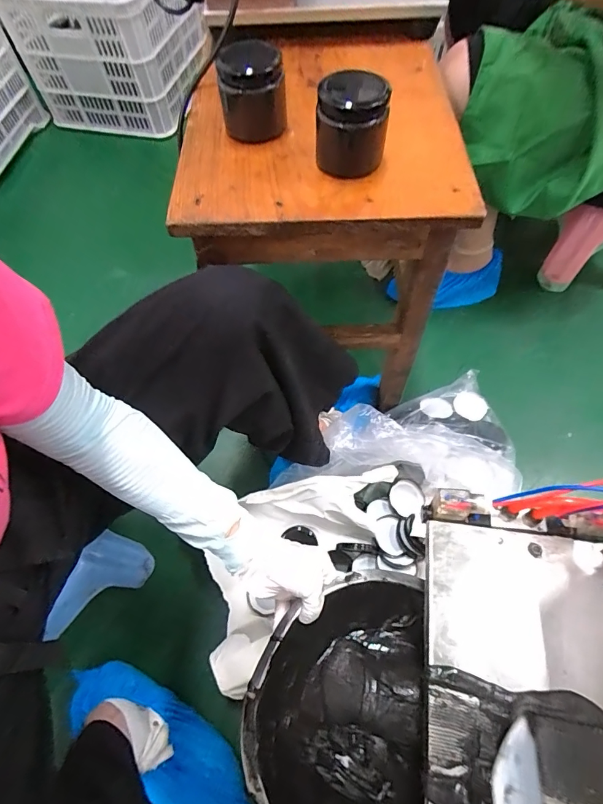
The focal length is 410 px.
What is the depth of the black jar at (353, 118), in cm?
39.5
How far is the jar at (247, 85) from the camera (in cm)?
42.5
